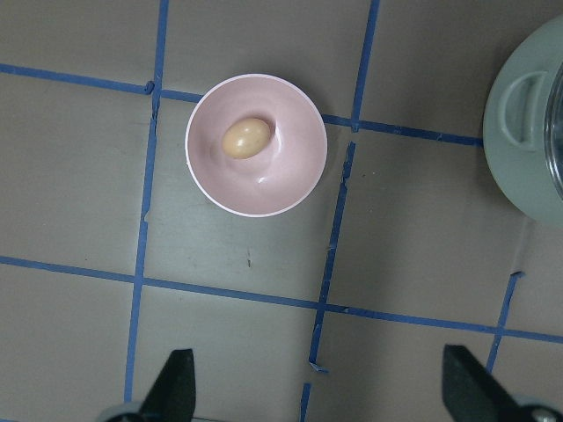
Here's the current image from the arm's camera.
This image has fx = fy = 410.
According to the wrist camera, the pink bowl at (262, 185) sits relative to the claw's center line at 5.5 cm up.
The gripper's remaining advance to be level with the pink bowl is 34.0 cm.
Relative to my fingers, the pink bowl is on my left.
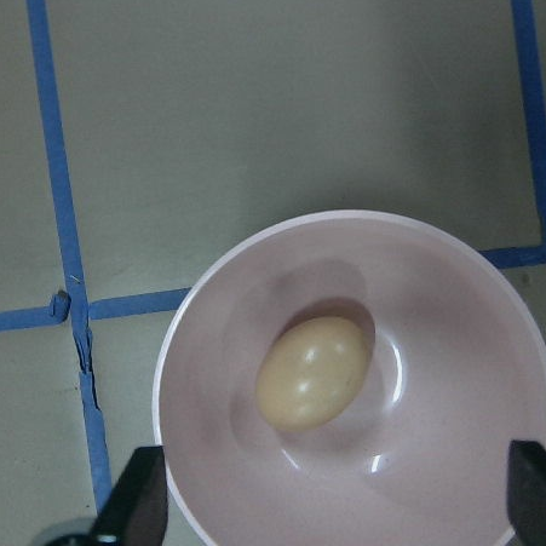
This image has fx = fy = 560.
According to the wrist camera, the pink bowl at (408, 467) sits relative to the claw's center line at 5.0 cm down.
The gripper's remaining advance to be level with the pink bowl is 9.4 cm.
Relative to my fingers, the pink bowl is on my right.
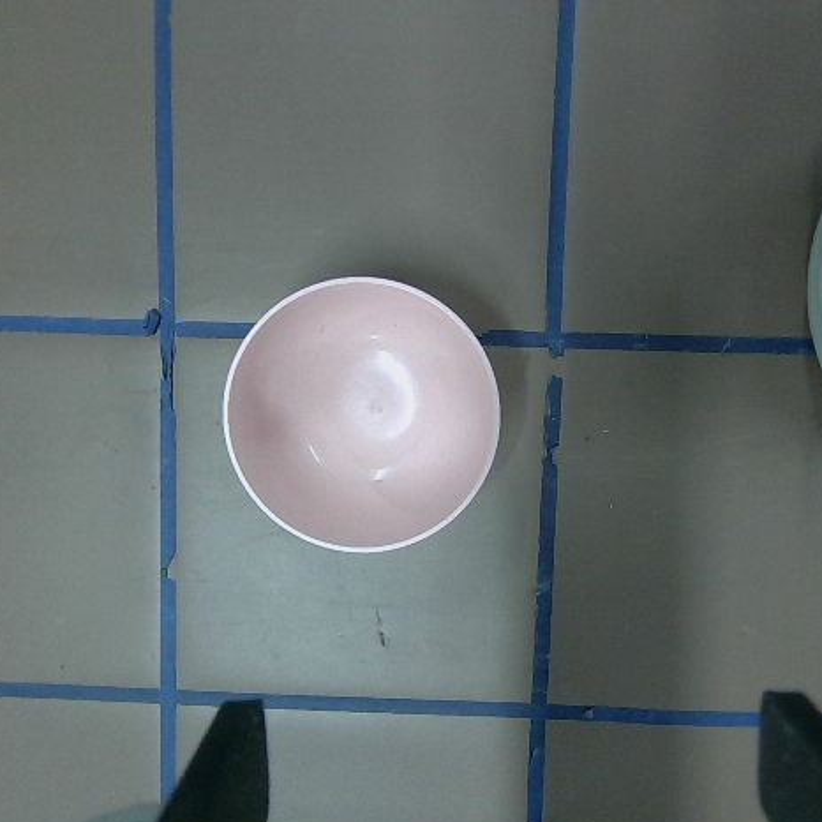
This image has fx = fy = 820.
According to the wrist camera, the pink bowl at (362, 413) sits relative to the claw's center line at 2.9 cm up.
The gripper's remaining advance to be level with the pink bowl is 34.6 cm.
Relative to my fingers, the pink bowl is on my left.
